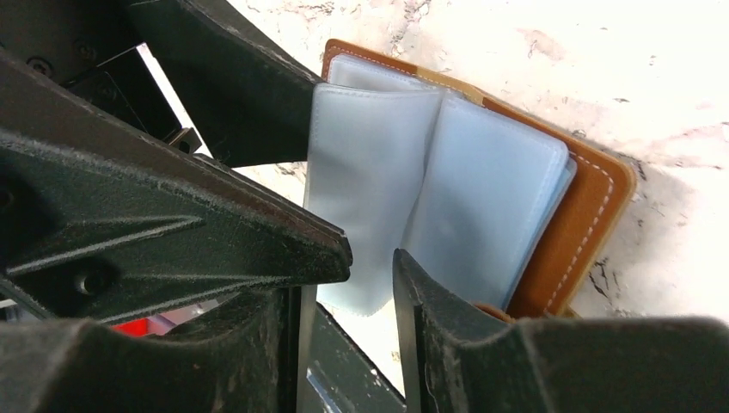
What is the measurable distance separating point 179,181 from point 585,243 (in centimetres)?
9.4

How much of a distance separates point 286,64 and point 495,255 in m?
0.088

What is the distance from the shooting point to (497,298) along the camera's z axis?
0.364ft

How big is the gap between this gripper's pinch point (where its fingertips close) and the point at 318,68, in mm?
113

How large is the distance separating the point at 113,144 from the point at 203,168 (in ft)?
0.058

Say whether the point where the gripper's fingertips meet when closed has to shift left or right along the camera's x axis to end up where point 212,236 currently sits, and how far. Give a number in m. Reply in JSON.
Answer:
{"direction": "left", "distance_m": 0.031}

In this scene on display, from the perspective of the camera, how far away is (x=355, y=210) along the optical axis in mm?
134

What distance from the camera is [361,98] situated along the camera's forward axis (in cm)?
11.8

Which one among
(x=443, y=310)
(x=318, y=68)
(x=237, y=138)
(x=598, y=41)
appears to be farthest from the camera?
(x=318, y=68)

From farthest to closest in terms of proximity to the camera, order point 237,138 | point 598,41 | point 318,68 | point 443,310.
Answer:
point 318,68
point 237,138
point 598,41
point 443,310

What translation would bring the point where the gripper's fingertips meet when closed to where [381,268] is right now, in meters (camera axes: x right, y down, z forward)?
(0.011, 0.005, 0.001)

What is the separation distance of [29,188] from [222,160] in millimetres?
70

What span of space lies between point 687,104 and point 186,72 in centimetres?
15.1

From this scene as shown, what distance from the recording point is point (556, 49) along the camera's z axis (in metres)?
0.117

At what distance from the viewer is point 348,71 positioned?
0.506 ft

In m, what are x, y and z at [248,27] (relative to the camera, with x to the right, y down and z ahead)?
(-0.039, -0.059, 0.120)

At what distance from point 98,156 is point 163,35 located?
67 millimetres

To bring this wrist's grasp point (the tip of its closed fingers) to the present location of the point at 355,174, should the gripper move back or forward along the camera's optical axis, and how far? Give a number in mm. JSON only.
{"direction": "back", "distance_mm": 20}

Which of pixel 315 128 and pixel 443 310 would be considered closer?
pixel 443 310

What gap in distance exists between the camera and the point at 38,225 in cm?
9.1

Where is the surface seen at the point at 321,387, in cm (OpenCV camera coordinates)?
(-3.3, 13.0, 27.0)

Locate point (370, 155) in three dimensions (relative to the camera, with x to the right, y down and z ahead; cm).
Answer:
(0.1, -1.8, 12.6)

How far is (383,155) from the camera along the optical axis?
12.6 cm

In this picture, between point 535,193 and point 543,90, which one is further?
point 543,90

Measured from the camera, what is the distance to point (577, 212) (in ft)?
0.294

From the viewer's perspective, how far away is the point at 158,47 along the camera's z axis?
12.4 cm
